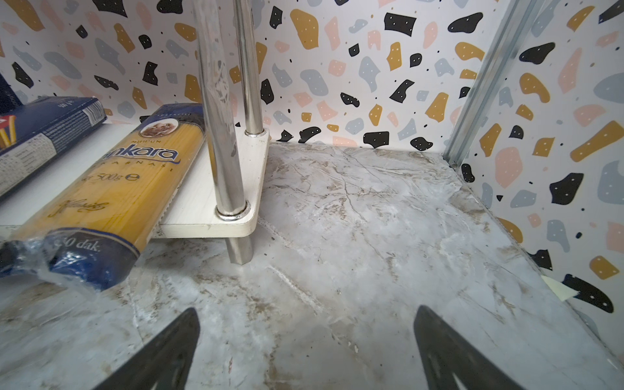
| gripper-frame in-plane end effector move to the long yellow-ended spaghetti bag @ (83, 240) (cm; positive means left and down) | 13.5, -0.6 |
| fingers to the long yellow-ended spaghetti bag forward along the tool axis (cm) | 4.2 |
